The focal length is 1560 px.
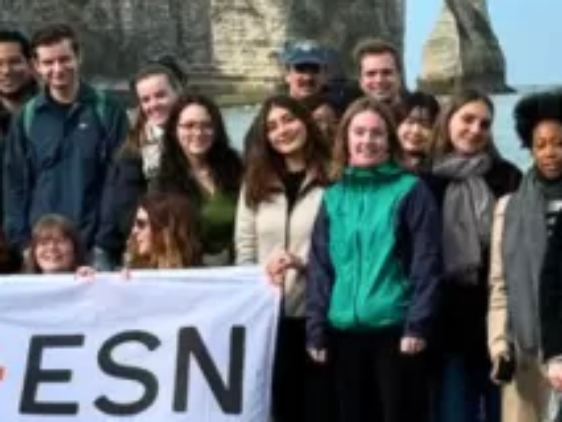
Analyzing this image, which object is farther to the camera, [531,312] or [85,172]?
[85,172]

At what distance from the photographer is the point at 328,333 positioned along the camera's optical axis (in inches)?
265

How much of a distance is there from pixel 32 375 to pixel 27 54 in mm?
2349

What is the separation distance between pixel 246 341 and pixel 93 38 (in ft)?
234

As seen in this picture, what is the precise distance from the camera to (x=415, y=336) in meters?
6.48

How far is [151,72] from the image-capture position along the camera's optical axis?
782 cm

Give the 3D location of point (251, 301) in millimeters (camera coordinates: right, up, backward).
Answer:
(-129, -402, -6934)

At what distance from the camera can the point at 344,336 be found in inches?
263

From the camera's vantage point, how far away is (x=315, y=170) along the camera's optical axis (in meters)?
7.00

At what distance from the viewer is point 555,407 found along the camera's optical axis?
6630mm

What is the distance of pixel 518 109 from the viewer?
7359mm

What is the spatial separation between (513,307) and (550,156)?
0.67m

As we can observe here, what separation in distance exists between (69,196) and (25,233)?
13.0 inches

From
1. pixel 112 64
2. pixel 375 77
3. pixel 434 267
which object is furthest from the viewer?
pixel 112 64

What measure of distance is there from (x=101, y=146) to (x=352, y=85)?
1.48 meters

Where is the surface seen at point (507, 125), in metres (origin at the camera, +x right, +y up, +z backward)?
(7.51, 2.85, -52.10)

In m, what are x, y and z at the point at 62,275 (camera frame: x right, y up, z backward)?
(-1.00, -0.30, -7.14)

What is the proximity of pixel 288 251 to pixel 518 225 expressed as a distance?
100 cm

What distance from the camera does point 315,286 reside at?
265 inches

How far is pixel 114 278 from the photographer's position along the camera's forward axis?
706 centimetres

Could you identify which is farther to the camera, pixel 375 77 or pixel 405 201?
pixel 375 77

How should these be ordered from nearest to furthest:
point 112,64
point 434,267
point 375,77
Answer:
1. point 434,267
2. point 375,77
3. point 112,64

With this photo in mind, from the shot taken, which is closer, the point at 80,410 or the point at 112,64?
the point at 80,410
